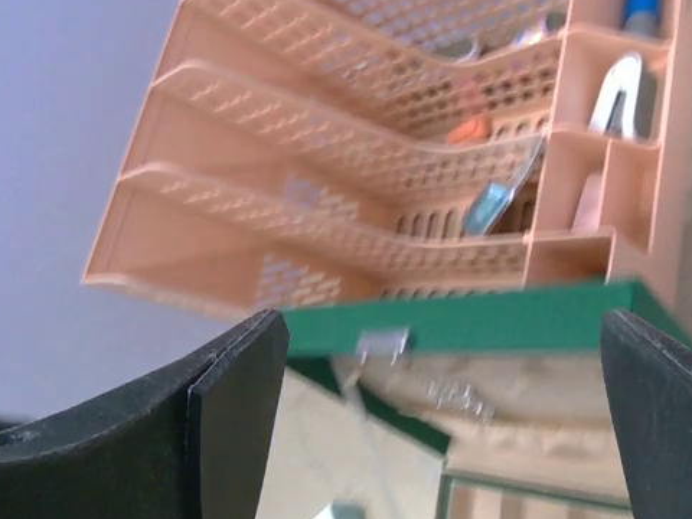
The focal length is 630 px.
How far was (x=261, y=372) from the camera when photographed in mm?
132

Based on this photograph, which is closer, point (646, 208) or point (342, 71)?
point (646, 208)

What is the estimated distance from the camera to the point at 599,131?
427 millimetres

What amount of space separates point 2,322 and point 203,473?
62.6 centimetres

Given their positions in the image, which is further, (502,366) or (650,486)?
(502,366)

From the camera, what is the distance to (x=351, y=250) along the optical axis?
0.558m

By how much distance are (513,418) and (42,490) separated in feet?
1.163

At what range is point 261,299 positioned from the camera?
1.848 ft

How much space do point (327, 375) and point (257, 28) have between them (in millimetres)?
315

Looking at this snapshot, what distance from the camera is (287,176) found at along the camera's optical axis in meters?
0.579

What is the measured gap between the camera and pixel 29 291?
66.5cm

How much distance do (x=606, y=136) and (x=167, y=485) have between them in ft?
1.277

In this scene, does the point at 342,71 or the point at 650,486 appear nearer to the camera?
the point at 650,486

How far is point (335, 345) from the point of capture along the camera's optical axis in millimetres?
302

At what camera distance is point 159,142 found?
522mm

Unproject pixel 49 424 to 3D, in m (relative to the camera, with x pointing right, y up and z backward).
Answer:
(-0.039, -0.022, -0.090)

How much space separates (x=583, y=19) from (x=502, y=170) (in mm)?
128

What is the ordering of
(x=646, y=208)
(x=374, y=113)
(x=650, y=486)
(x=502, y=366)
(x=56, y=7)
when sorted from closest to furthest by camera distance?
1. (x=650, y=486)
2. (x=502, y=366)
3. (x=646, y=208)
4. (x=374, y=113)
5. (x=56, y=7)

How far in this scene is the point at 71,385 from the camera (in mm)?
683

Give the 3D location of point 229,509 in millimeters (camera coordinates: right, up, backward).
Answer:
(-20, -44, -115)

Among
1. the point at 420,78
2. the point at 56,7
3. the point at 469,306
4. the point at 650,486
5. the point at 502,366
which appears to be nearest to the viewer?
the point at 650,486

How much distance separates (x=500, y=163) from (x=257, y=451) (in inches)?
15.50

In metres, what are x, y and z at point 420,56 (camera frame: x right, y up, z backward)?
(0.063, 0.169, -0.519)
